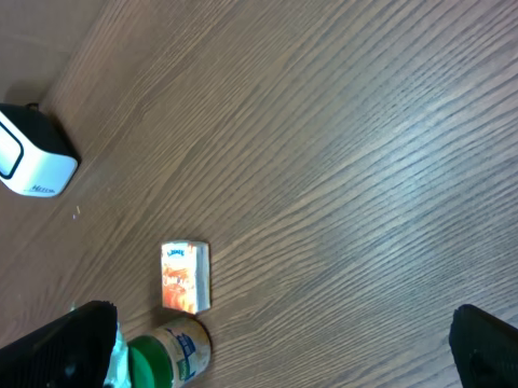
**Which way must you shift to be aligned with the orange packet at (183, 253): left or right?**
Left.

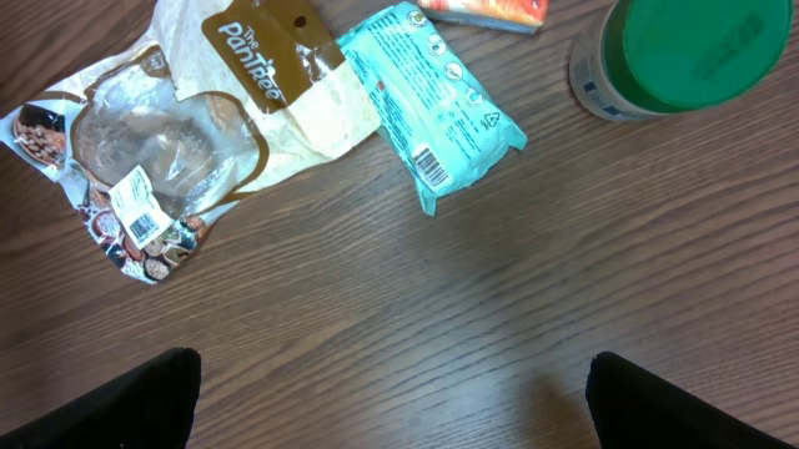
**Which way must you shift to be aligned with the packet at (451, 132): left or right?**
Right.

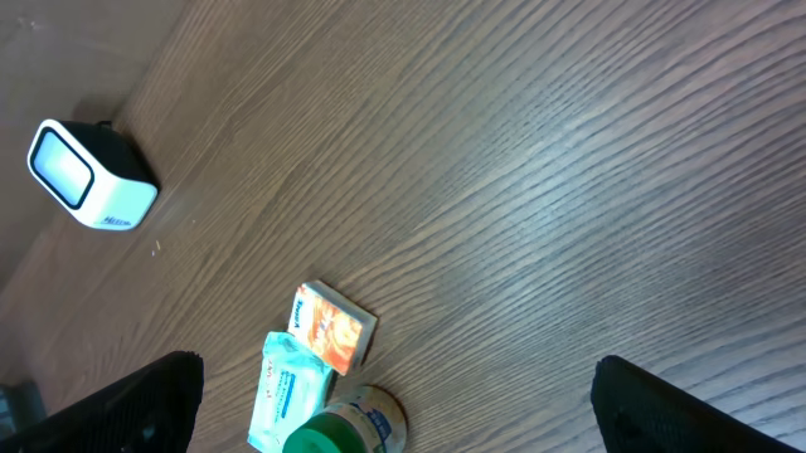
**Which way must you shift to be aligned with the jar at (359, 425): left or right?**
Left.

